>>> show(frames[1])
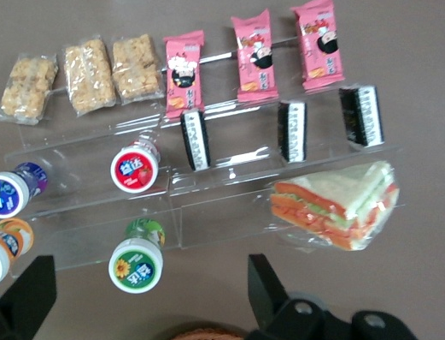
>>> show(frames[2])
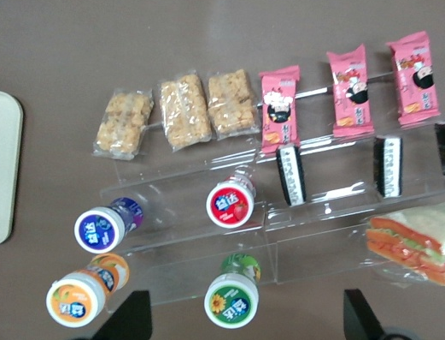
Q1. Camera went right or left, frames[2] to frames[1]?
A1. right

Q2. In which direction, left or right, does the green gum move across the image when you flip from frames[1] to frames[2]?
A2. right

